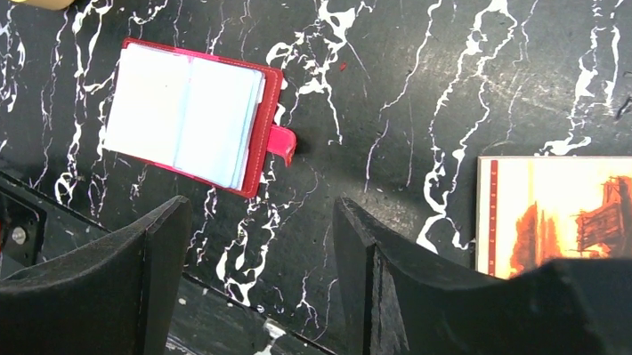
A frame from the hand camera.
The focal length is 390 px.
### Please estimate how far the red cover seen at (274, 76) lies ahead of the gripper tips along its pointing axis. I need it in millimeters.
around 157 mm

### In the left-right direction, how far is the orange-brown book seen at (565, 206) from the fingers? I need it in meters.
0.169 m right

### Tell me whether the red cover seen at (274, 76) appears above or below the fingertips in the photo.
above

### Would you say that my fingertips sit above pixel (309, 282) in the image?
yes

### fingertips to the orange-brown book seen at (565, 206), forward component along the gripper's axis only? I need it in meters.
around 0.033 m

